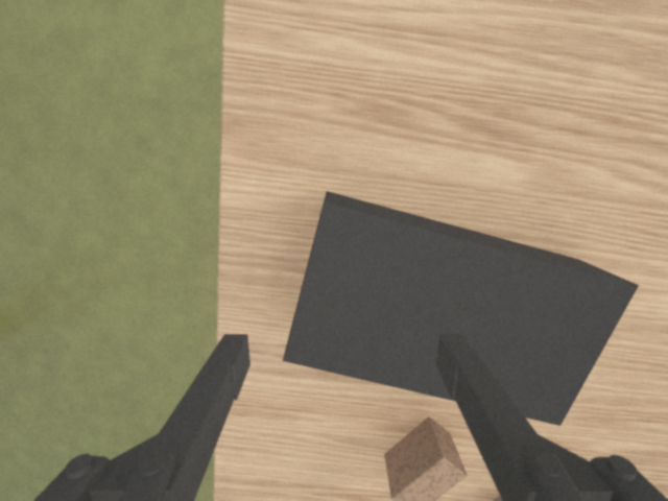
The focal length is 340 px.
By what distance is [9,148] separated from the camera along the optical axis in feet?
3.179

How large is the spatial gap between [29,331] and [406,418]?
137.0 centimetres

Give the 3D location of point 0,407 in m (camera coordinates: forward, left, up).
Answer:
(1.219, 1.210, -0.570)

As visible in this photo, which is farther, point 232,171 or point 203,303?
point 203,303

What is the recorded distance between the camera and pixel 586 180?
0.834 ft

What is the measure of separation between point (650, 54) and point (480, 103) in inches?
4.61

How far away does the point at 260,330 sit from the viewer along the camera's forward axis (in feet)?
0.954

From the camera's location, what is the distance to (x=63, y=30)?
0.886m

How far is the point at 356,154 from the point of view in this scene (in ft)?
0.820

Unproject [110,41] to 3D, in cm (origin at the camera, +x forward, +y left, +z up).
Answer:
(89.2, 59.5, 55.6)

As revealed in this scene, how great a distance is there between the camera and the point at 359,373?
0.236 m

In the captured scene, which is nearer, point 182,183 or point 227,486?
point 227,486

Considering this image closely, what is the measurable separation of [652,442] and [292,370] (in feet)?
1.153

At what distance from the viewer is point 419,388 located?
23.9cm

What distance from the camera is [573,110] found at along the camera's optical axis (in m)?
0.241

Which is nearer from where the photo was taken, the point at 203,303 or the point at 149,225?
the point at 149,225

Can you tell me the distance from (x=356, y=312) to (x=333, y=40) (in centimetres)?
18.5
